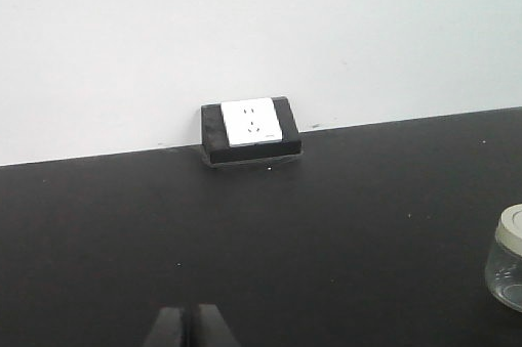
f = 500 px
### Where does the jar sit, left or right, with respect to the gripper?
right

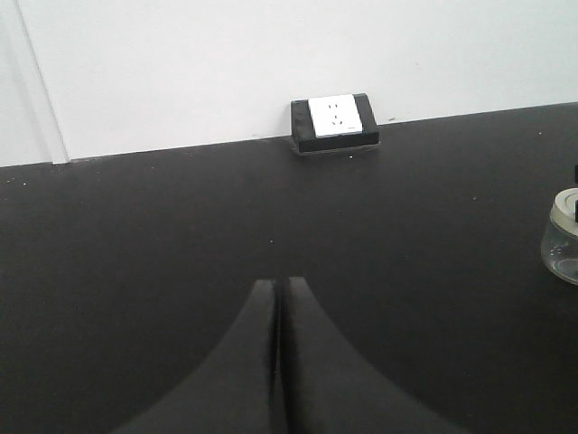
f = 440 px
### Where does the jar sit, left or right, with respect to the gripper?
right

